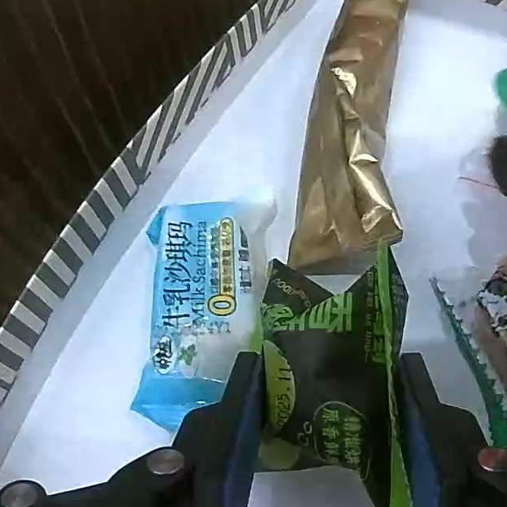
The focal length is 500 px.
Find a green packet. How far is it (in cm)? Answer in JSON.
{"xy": [328, 348], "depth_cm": 10.3}
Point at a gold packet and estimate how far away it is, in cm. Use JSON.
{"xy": [346, 214], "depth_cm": 16.3}
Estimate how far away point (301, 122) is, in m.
0.214
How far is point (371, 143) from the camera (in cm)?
17.5
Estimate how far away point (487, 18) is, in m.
0.241
